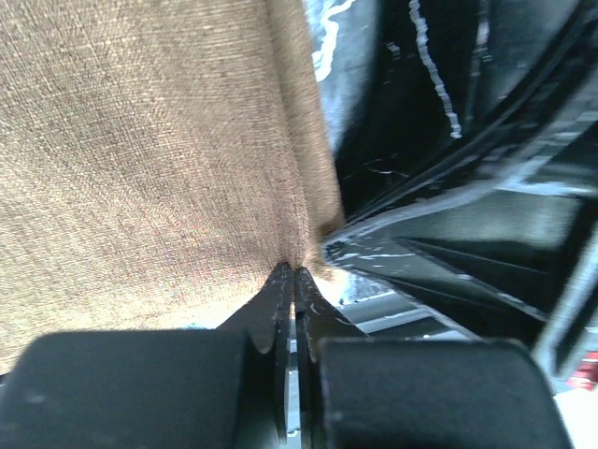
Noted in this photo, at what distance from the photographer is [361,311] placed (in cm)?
19.8

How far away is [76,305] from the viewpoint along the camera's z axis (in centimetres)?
14.5

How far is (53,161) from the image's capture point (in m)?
0.115

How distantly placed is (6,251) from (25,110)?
0.179 feet

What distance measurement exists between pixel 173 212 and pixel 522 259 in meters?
0.113

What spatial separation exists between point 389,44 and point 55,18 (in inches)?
3.81

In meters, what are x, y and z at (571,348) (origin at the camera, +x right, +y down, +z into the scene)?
(0.068, 0.030, 0.091)

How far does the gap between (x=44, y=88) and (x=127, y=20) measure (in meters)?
0.032

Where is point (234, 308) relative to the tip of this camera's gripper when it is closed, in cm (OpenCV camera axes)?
(-2.7, 1.6, 1.0)

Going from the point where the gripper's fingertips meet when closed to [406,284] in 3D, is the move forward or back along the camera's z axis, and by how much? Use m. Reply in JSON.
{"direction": "back", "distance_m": 0.018}

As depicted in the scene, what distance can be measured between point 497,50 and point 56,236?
0.170 m

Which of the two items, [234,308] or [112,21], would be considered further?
[234,308]

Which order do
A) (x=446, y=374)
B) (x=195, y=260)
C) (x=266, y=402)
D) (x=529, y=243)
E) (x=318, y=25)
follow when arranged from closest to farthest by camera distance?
(x=446, y=374), (x=266, y=402), (x=529, y=243), (x=318, y=25), (x=195, y=260)

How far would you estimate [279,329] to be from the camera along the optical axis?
0.273 ft

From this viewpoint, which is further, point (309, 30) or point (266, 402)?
point (309, 30)

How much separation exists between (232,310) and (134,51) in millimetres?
105

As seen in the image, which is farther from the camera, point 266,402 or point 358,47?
point 358,47

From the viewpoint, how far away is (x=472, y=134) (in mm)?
112

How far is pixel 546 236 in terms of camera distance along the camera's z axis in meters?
0.086

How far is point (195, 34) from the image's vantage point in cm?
10.4

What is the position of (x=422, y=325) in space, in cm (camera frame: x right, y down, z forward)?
(7.2, 5.7, 21.4)

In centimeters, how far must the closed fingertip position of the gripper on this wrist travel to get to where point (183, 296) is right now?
4.8

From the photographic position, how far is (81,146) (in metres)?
0.114

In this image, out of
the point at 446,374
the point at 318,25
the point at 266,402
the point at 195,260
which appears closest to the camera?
the point at 446,374

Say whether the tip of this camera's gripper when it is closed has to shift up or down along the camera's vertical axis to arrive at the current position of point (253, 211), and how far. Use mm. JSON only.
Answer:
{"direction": "up", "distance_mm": 25}

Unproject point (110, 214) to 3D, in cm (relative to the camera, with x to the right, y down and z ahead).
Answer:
(-6.8, -0.5, 12.9)

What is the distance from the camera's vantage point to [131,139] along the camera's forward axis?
0.116 meters
